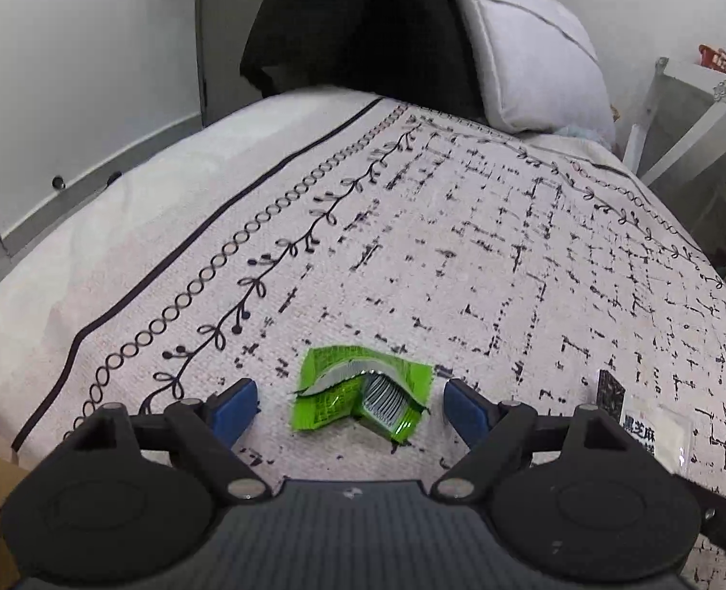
Input: Estimate the distance between the camera and the patterned cloth at pixel 451,229. Use a full sentence.
Output: Relative to the camera, the patterned cloth at pixel 451,229 sits at a depth of 0.229 m.
Input: Give me the range from the camera to the point at 69,323. Use a full sentence.
Output: The range from the camera to the point at 69,323 is 0.150 m.
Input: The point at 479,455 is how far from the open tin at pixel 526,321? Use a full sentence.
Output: I can't answer that: there isn't an open tin in the photo.
